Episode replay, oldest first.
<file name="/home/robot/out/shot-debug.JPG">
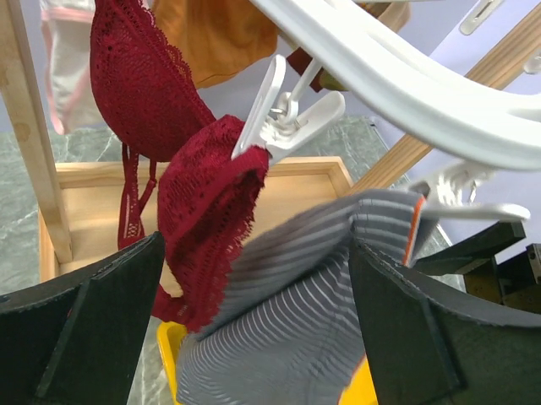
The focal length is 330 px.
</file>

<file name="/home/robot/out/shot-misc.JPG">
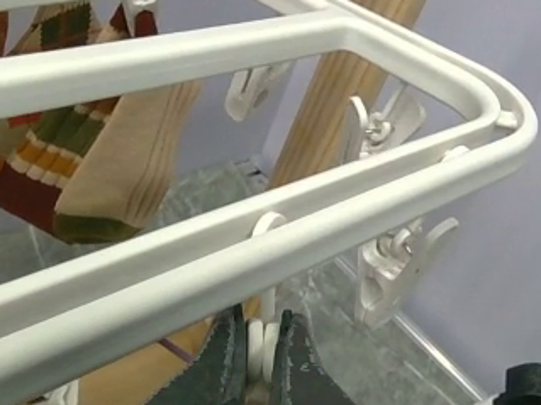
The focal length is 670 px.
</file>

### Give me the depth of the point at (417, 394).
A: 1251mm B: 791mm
B

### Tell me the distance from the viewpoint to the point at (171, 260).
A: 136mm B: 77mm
A

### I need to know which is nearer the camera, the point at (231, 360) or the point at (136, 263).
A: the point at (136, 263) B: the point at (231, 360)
B

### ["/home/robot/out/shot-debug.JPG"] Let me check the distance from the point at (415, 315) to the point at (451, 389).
17mm

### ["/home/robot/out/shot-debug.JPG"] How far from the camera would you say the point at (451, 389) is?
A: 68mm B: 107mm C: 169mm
A

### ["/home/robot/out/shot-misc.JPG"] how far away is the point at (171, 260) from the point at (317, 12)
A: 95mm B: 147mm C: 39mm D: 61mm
B

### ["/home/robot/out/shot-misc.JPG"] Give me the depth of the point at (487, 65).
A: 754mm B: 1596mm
A

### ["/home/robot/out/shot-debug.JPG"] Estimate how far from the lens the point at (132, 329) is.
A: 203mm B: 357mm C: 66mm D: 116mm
D

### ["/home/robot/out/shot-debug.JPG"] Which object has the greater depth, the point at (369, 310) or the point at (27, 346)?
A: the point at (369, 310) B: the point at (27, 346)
A

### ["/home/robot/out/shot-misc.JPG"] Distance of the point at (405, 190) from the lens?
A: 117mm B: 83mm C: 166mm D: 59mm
C

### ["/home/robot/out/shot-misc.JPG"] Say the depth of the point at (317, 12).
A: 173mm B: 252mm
B

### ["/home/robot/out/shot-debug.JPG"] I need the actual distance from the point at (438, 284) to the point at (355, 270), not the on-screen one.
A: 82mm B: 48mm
B

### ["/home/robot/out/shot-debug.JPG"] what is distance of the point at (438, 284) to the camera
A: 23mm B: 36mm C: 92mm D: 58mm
C

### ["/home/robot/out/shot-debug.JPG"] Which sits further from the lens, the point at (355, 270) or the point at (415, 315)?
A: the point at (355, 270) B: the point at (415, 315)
A

